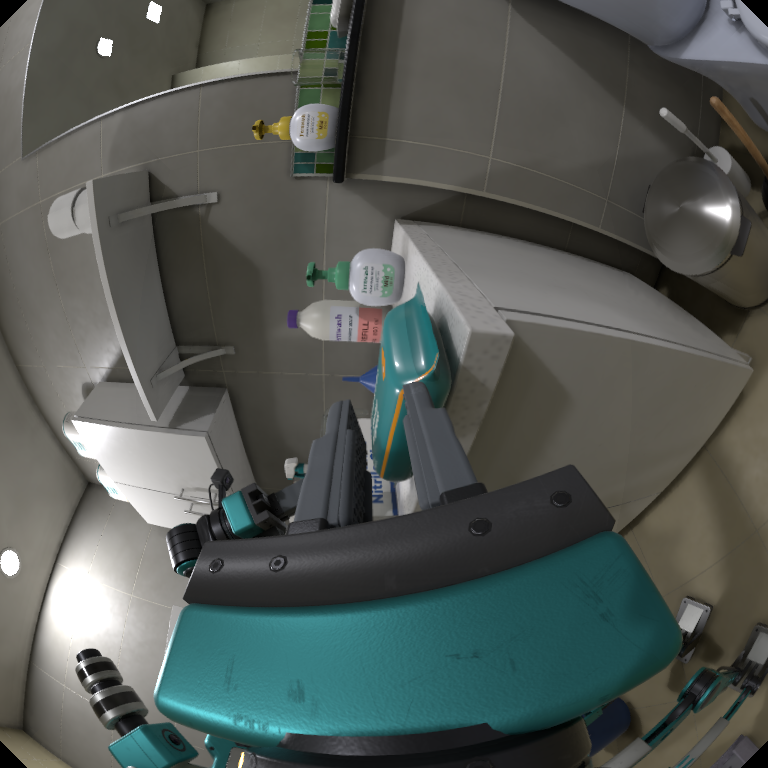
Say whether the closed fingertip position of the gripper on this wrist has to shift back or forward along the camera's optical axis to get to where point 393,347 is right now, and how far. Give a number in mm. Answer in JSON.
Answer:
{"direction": "forward", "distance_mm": 104}

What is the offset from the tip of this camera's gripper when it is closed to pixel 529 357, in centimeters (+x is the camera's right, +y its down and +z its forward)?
(13.5, -4.0, 11.9)

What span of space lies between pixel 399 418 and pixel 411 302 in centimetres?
10.9

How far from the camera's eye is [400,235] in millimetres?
542

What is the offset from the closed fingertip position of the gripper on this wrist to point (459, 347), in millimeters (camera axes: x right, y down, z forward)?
(58, -43, 82)

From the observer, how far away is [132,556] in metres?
0.99

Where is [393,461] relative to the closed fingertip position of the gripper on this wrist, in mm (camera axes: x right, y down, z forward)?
(10, 60, 151)

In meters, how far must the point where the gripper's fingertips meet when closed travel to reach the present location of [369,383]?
0.55

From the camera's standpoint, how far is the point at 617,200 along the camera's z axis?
491mm

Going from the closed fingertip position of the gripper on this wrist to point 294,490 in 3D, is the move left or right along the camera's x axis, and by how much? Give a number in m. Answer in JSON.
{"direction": "left", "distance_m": 0.111}

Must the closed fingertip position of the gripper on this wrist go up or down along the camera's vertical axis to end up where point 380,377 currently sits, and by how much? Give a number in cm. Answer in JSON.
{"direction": "up", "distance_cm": 2.2}

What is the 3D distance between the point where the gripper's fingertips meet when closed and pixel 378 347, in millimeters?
687

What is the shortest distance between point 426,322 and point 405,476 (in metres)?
0.17

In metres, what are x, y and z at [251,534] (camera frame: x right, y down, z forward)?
(-0.155, 0.176, 0.319)

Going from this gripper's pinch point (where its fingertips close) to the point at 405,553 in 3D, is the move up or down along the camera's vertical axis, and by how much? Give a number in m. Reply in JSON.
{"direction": "down", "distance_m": 0.017}

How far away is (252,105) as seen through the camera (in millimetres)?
431

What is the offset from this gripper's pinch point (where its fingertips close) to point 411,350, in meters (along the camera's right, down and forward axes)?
(0.022, -0.042, 0.092)

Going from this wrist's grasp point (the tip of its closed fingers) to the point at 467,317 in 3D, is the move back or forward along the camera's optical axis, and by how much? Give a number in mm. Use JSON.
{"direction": "forward", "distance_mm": 79}

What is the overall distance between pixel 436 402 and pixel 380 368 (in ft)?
0.26

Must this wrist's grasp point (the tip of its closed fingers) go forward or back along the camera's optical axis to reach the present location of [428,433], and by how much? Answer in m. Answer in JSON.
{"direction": "back", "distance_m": 0.048}
